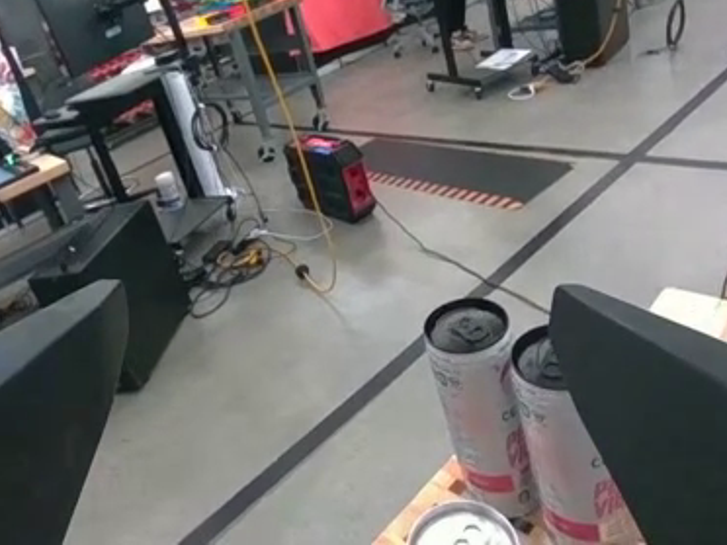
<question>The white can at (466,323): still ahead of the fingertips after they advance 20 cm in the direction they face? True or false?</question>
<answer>True.</answer>
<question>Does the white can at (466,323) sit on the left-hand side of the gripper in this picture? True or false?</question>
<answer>False.</answer>
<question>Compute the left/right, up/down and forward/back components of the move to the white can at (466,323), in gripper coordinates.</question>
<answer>Right: 10.8 cm / down: 16.1 cm / forward: 26.3 cm.</answer>
